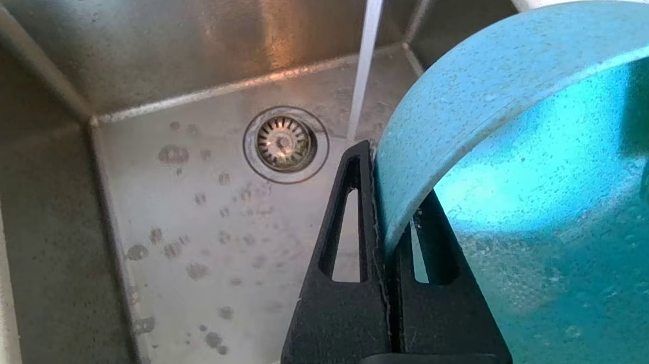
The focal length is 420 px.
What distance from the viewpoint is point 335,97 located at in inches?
25.37

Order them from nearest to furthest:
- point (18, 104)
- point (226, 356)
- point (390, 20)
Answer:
point (18, 104) → point (226, 356) → point (390, 20)

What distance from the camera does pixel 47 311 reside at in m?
0.32

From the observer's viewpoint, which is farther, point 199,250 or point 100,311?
point 199,250

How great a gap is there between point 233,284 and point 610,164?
1.467 ft

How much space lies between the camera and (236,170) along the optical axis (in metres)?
0.58

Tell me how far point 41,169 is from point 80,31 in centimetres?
15.1

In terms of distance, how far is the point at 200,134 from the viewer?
0.59 metres

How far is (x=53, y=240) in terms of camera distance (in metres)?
0.37

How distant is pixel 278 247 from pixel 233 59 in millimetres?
259

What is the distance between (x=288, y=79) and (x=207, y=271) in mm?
305

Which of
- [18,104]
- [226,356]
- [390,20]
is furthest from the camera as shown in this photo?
[390,20]

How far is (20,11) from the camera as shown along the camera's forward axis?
0.39 m

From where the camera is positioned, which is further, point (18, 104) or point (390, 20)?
point (390, 20)

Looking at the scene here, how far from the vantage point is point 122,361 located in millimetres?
423

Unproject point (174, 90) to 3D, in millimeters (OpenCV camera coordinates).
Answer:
(-204, -125, 575)

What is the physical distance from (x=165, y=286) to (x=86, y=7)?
0.32 meters

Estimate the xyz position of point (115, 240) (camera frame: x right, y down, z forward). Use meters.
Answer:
(-0.256, 0.072, 0.522)

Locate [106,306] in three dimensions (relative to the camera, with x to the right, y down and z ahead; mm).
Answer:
(-221, 127, 430)

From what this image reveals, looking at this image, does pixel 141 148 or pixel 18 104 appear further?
pixel 141 148

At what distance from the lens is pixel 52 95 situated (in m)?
0.46

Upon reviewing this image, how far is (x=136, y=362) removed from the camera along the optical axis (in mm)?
461

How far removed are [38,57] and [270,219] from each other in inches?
12.36
